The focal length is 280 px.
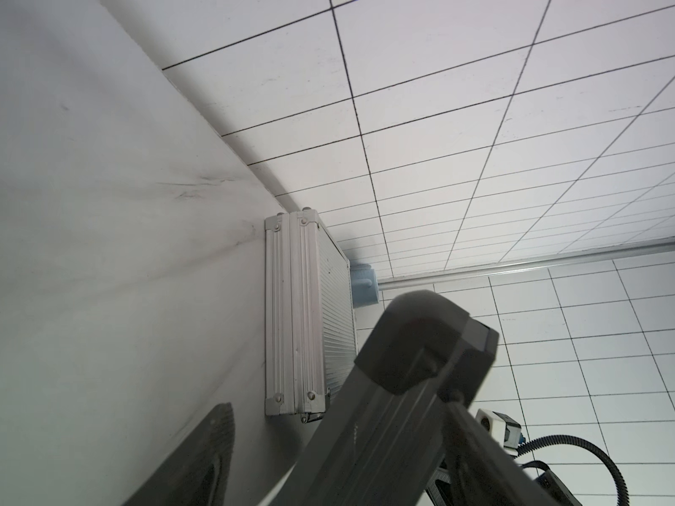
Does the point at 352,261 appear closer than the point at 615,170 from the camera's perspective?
No

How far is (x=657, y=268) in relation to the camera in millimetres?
805

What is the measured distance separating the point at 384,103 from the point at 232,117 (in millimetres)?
155

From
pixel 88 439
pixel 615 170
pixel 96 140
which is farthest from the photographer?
pixel 615 170

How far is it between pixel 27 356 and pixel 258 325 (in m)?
0.198

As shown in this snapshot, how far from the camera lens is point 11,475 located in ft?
0.322

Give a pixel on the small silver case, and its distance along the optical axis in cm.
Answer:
(298, 315), 30.4 cm

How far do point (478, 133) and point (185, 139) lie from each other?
12.51 inches

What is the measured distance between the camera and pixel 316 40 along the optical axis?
0.224 m

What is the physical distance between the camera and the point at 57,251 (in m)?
0.123

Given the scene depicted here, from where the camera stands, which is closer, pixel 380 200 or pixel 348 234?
pixel 380 200

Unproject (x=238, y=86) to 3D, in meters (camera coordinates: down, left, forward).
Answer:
(-0.140, 0.089, 0.250)

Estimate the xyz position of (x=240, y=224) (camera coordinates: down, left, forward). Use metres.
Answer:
(-0.027, 0.101, 0.292)

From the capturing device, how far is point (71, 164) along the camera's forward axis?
0.134 metres

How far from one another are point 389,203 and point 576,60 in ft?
0.861

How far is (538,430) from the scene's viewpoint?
2.461 ft

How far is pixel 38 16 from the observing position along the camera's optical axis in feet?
0.421

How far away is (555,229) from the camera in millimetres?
657
